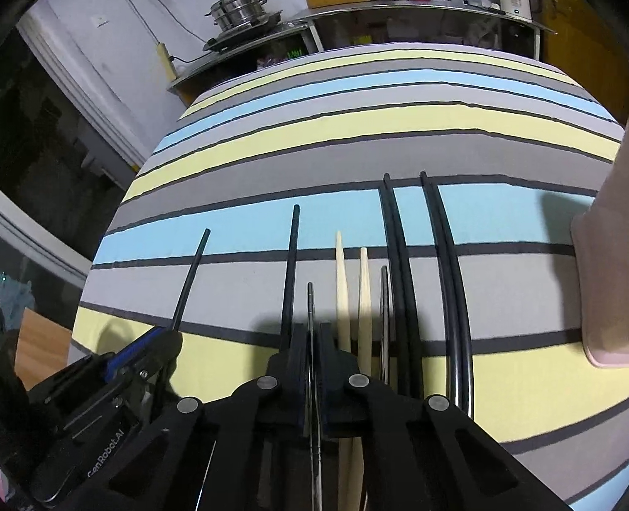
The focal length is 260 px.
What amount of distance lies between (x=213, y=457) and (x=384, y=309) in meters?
0.098

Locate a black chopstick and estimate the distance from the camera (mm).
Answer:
[291,272], 146 mm

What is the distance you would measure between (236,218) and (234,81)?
391mm

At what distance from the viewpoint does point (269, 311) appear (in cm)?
13.8

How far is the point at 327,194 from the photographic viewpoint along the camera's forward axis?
16.6 centimetres

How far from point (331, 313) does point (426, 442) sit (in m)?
0.081

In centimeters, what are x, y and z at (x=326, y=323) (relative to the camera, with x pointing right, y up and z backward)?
(0.6, -3.2, -11.7)

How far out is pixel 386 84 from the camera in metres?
0.226

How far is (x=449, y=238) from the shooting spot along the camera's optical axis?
12.4 cm

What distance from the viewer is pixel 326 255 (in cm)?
14.4

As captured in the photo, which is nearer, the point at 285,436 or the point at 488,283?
the point at 285,436

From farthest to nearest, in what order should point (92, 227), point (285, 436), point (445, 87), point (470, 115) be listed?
point (92, 227)
point (445, 87)
point (470, 115)
point (285, 436)

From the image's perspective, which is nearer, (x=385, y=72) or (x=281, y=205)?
(x=281, y=205)

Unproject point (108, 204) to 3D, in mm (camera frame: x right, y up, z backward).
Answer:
(-2169, 582, -2018)

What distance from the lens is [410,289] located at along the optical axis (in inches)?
4.64

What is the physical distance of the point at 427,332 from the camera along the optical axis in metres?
0.107

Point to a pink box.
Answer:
(615, 260)

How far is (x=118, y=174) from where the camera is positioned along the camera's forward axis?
143.7 centimetres

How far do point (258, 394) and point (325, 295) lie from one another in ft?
0.233

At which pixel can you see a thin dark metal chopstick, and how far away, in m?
(310,309), 0.129 m
